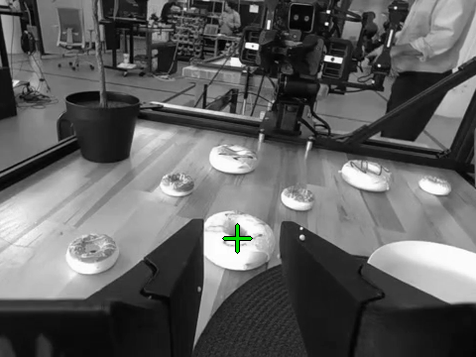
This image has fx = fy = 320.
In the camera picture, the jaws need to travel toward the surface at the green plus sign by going down.
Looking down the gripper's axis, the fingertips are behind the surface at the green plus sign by 20.3 cm.
